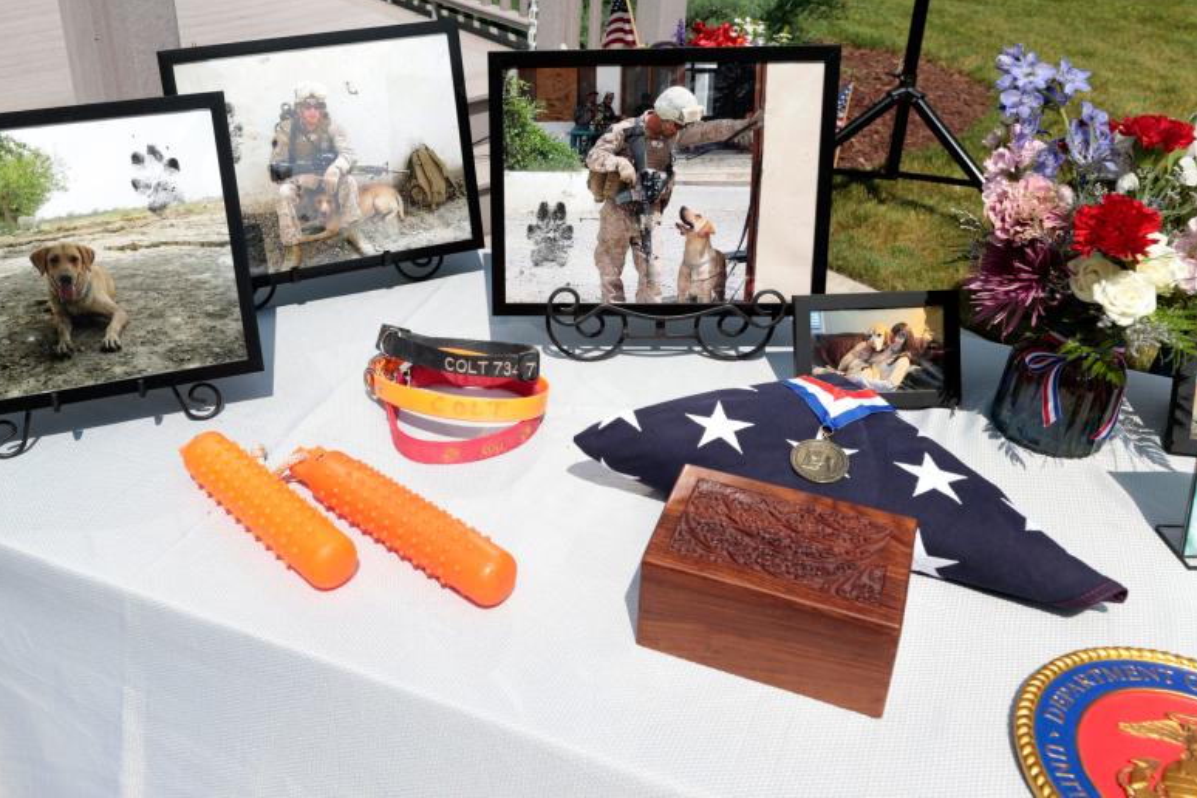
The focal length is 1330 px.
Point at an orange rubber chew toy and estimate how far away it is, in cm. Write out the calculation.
Pixel: (409, 525)
Endpoints: (297, 455), (512, 591)
Size in pixels = √((512 − 297)² + (591 − 455)²) = 254 px
Physical size ≈ 22.8 cm
Distance = focal length × physical size / size in pixels = 1330 × 22.8 / 254 = 119.4 cm
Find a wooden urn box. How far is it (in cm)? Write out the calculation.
Pixel: (777, 586)
Endpoints: (650, 543), (897, 627)
Size in pixels = √((897 − 650)² + (627 − 543)²) = 261 px
Physical size ≈ 20.8 cm
Distance = focal length × physical size / size in pixels = 1330 × 20.8 / 261 = 106.0 cm
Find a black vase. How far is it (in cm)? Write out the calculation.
Pixel: (1066, 404)
Endpoints: (998, 390), (1114, 419)
Size in pixels = √((1114 − 998)² + (419 − 390)²) = 120 px
Physical size ≈ 11.8 cm
Distance = focal length × physical size / size in pixels = 1330 × 11.8 / 120 = 130.8 cm
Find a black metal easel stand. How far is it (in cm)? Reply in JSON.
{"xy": [23, 443], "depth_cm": 136.1}
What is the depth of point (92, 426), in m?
1.412
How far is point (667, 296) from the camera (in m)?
1.490
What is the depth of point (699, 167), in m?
1.437
